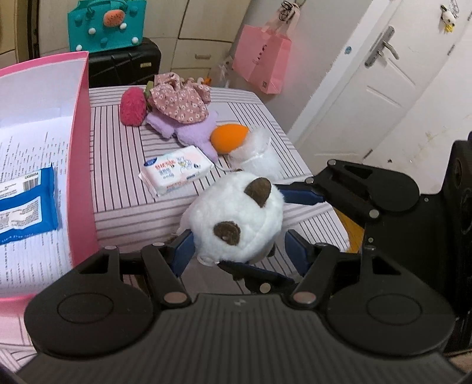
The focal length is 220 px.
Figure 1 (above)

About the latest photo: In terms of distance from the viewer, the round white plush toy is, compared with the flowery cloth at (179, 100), closer.
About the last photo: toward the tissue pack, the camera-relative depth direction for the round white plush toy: farther
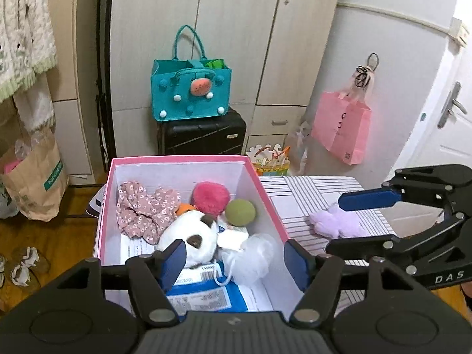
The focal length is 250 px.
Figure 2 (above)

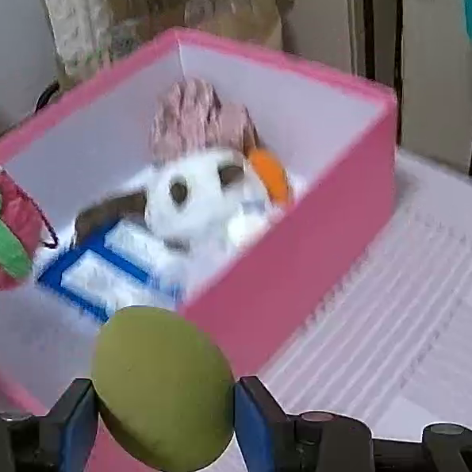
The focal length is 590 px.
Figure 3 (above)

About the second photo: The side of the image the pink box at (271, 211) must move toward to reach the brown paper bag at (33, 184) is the left.
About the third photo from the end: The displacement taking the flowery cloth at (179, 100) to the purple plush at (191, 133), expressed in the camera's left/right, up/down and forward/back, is 1 centimetre to the right, 4 centimetres down and 2 centimetres forward.
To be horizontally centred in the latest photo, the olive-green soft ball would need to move right.
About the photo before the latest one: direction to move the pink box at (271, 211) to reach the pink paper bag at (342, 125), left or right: right
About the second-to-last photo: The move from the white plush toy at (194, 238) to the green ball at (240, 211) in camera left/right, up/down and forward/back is 6 centimetres to the right, 3 centimetres up and 5 centimetres forward.
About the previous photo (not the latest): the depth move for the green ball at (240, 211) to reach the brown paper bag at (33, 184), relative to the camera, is farther
